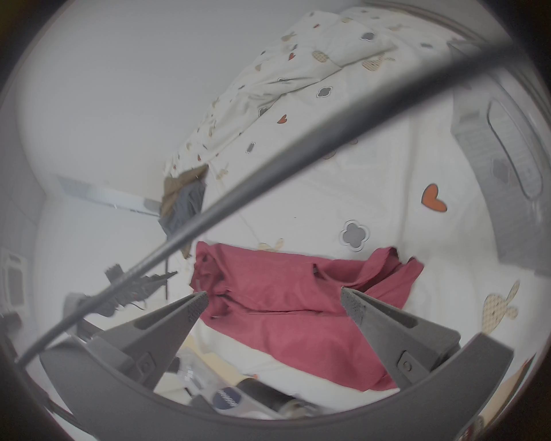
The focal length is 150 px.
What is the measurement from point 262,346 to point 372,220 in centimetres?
31.8

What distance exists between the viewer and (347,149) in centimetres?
24.0

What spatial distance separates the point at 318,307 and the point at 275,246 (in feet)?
0.491

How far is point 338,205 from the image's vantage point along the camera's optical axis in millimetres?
238

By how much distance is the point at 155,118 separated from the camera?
804mm

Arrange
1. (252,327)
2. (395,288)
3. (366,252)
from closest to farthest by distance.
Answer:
(395,288)
(366,252)
(252,327)

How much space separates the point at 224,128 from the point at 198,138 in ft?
1.124

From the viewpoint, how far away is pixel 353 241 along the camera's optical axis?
0.694ft

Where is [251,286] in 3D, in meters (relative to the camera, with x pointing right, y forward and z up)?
(-0.057, 0.332, -0.155)

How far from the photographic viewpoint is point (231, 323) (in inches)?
13.36

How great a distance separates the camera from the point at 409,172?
0.166 metres

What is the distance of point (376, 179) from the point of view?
200 millimetres

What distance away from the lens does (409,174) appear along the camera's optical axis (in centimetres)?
16.6

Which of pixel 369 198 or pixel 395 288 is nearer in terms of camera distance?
pixel 395 288

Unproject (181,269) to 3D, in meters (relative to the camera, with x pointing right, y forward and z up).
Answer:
(-0.533, 0.741, -0.278)

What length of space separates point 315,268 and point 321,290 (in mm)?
38

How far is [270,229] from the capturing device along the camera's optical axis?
33.6 cm

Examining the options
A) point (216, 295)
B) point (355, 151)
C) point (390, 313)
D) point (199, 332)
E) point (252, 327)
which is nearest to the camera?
point (390, 313)

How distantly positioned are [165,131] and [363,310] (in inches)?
59.88

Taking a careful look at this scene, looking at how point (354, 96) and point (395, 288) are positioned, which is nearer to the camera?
point (395, 288)

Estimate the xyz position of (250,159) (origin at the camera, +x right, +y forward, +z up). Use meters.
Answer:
(-0.080, 0.453, 0.196)

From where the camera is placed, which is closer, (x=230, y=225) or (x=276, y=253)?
(x=276, y=253)

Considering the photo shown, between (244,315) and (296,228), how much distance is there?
0.793 feet
